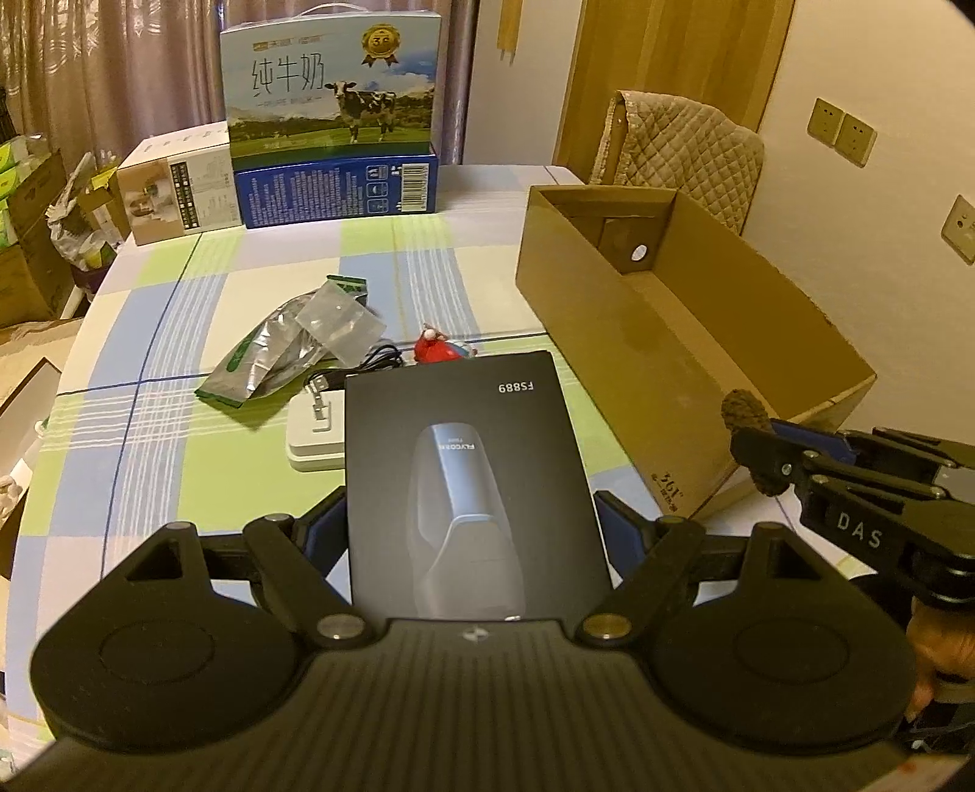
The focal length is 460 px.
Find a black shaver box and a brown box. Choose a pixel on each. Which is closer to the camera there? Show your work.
Black shaver box: at (472, 518), depth ≈ 12.8 cm
Brown box: at (662, 331), depth ≈ 30.0 cm
Comparison: 12.8 < 30.0
Answer: black shaver box
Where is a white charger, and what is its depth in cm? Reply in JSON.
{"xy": [316, 413], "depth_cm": 34.3}
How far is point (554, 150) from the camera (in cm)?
80.8
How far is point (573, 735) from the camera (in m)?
0.040
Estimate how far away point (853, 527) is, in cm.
12.0
